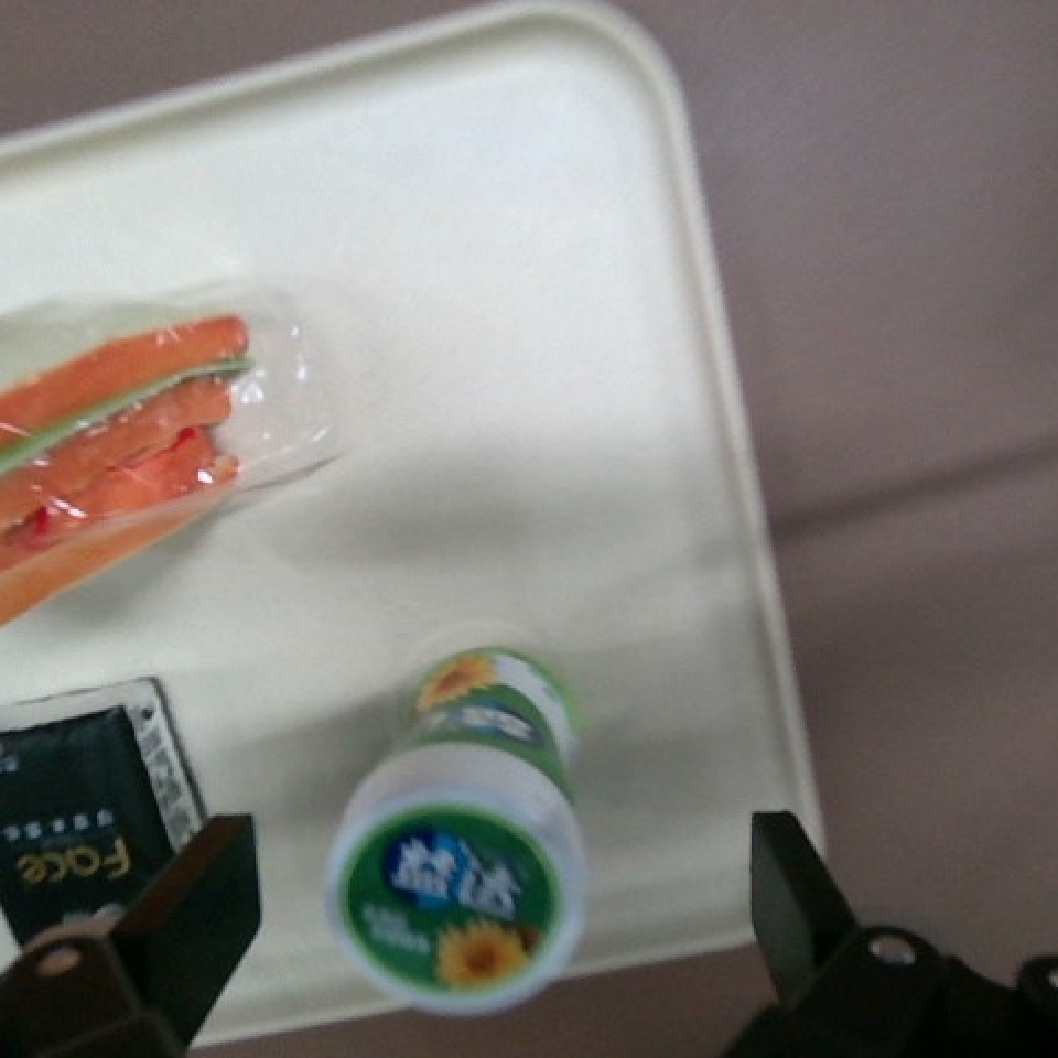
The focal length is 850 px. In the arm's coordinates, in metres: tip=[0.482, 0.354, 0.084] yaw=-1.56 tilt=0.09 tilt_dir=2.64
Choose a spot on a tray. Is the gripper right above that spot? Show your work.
Tray: pixel (470, 192)
Where the gripper would land: (524, 760)
Offset right in the image ~ -0.017 m
Offset up in the image ~ 0.125 m
Image right, in the arm's axes = (cos(yaw), sin(yaw)) = (cos(-1.56), sin(-1.56)) = (0.011, -1.000)
Image up, in the arm's axes = (-sin(yaw), cos(yaw)) = (1.000, 0.011)
Move = offset right * image right + offset up * image up = -0.017 * (0.011, -1.000) + 0.125 * (1.000, 0.011) = (0.125, 0.018) m
New position = tip + move = (0.482, 0.354) + (0.125, 0.018) = (0.607, 0.372) m
Distance to move = sqrt(0.125**2 + 0.018**2) = 0.126 m
Lined up (within 0.02 m)? 0.126 >= 0.02, so no
